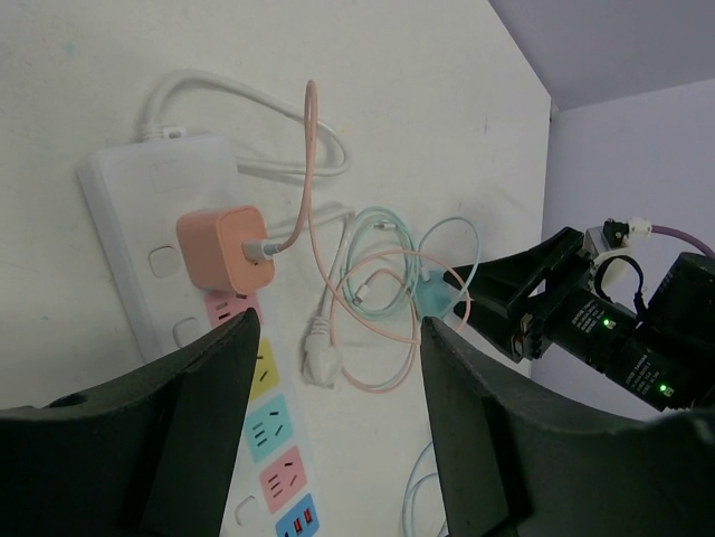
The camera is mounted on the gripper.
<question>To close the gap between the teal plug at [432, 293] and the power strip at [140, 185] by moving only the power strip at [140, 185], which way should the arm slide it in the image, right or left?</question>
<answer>Right.</answer>
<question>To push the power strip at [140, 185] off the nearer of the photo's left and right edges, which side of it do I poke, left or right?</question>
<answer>Right.</answer>
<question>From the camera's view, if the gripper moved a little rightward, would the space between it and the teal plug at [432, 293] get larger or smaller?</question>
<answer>Smaller.</answer>
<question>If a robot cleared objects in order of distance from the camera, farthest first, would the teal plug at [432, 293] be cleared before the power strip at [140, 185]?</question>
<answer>Yes.</answer>
